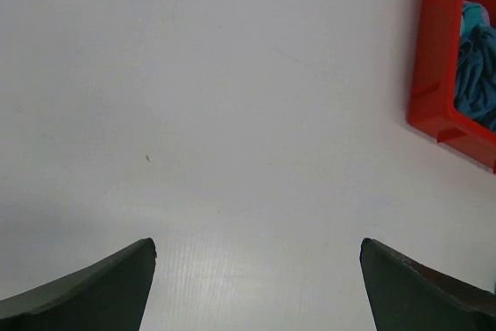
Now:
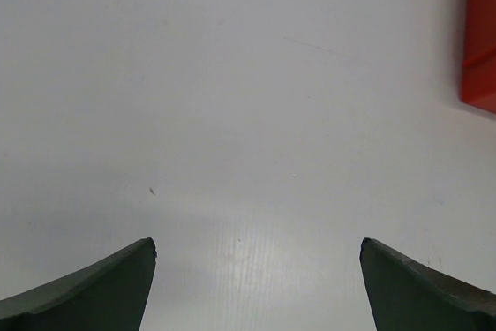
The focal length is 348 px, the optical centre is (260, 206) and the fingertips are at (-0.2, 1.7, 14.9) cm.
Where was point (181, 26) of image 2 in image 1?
[187, 24]
